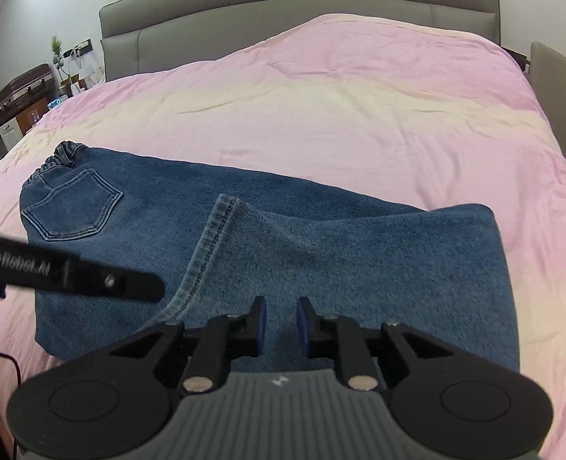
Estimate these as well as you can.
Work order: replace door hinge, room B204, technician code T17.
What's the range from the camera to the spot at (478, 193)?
23.6 centimeters.
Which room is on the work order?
Room B204
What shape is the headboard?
It is long and low, with a gently curved top edge.
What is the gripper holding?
It doesn't appear to be holding anything, as its fingers are apart in front of the denim.
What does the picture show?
A black robot gripper is in front of folded blue denim lying on a bed with a pink and pale yellow cover and a grey headboard.
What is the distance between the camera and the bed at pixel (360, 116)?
36.9 centimeters.
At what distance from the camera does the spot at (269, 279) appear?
15.2 centimeters.
